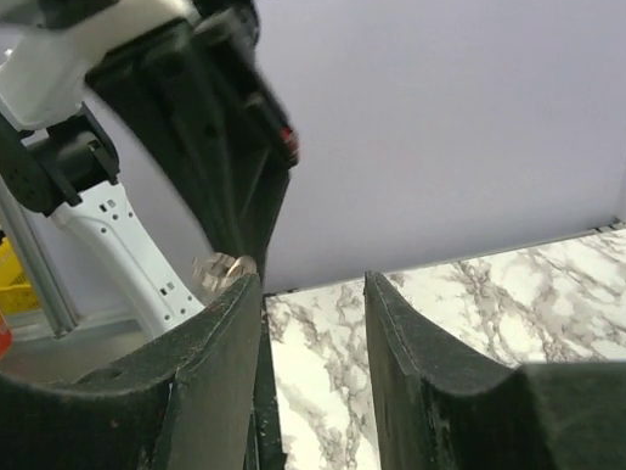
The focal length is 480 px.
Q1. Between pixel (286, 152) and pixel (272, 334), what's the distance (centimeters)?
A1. 50.9 centimeters.

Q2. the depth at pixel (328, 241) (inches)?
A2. 33.1 inches.

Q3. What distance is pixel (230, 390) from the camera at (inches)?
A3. 4.1 inches.

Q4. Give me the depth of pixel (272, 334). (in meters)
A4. 0.740 meters.

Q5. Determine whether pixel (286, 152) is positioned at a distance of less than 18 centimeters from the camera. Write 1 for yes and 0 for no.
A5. 0

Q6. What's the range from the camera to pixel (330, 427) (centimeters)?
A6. 58.6 centimeters.

